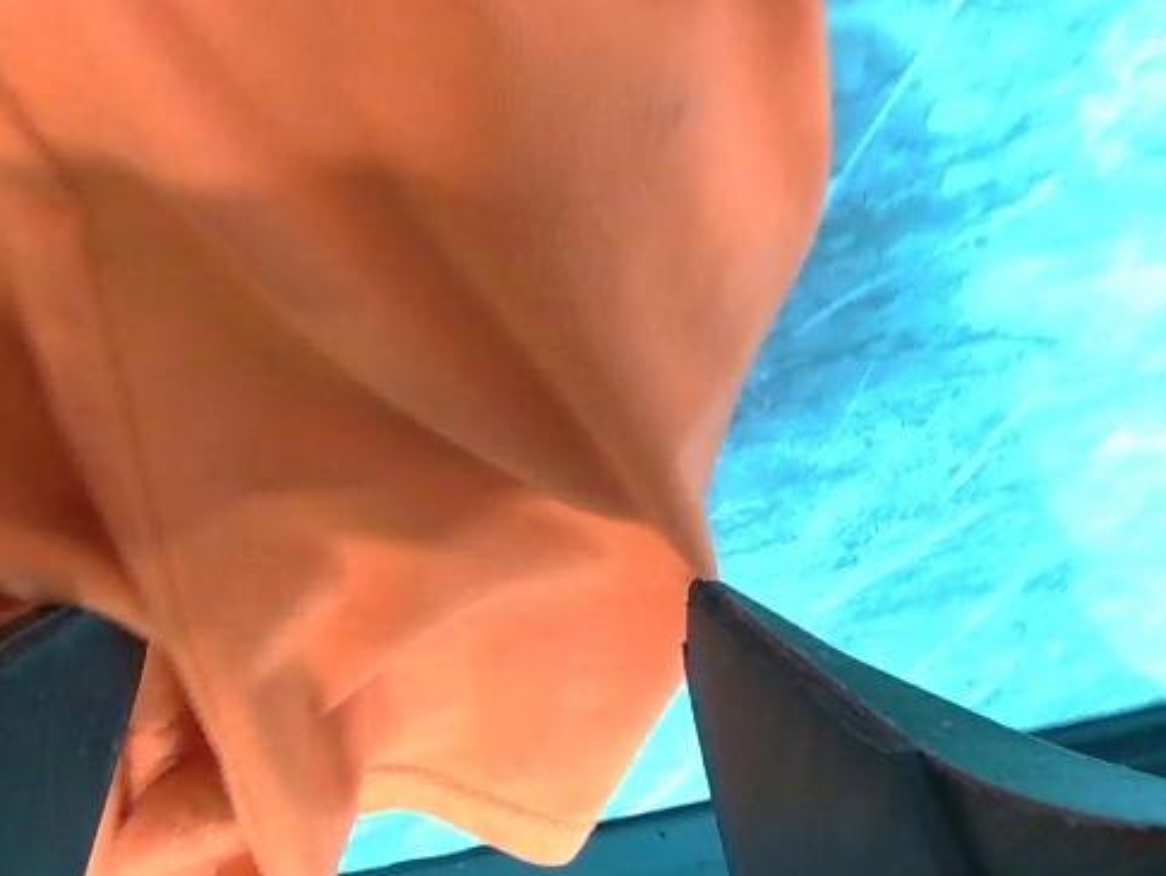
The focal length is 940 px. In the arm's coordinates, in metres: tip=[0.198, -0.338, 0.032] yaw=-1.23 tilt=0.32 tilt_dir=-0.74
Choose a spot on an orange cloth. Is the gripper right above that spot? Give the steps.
Orange cloth: pixel (274, 284)
Going straight down, the gripper lands at: (412, 595)
Gap right in the picture: about -0.015 m
Gap up in the picture: about 0.051 m
Picture right, in the arm's axes = (cos(yaw), sin(yaw)) = (cos(-1.23), sin(-1.23)) = (0.334, -0.942)
Picture up, in the arm's axes = (-sin(yaw), cos(yaw)) = (0.942, 0.334)
Move = gap right * picture right + gap up * picture up = -0.015 * (0.334, -0.942) + 0.051 * (0.942, 0.334) = (0.043, 0.031) m
Target = tip + move = (0.198, -0.338) + (0.043, 0.031) = (0.241, -0.307) m
Distance to move = sqrt(0.043^2 + 0.031^2) = 0.053 m
Lined up (within 0.02 m)? 0.053 >= 0.02, so no
